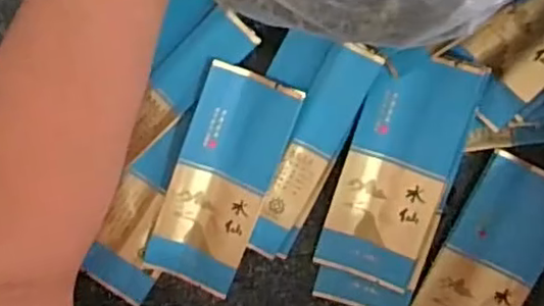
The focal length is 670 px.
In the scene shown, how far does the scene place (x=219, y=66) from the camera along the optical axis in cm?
36.5

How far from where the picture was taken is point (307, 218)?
0.389 m

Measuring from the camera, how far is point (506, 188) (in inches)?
14.95

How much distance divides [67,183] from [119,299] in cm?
11.8

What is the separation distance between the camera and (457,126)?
0.364 meters

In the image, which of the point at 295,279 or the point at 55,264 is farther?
the point at 295,279

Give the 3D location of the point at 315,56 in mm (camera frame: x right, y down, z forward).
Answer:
(23, -52, 363)

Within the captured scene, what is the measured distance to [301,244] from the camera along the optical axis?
393 millimetres

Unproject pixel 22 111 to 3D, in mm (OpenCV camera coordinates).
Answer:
(-107, -18, 282)

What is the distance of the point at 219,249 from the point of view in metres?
0.388

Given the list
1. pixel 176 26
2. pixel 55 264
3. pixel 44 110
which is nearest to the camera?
pixel 44 110

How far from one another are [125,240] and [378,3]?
213 millimetres

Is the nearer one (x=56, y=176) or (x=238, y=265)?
(x=56, y=176)

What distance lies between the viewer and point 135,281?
1.304 ft

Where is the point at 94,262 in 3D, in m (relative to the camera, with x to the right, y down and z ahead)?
(-0.109, 0.067, 0.403)

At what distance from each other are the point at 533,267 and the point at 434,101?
111mm

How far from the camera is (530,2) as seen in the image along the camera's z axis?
0.362 metres

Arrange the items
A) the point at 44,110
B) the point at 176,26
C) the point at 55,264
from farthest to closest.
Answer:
the point at 176,26 > the point at 55,264 > the point at 44,110

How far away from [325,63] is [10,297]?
199 mm

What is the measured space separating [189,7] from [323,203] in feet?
0.436

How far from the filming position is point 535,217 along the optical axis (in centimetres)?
38.1

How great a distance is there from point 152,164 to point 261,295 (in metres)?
0.102

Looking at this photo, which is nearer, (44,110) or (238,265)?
(44,110)
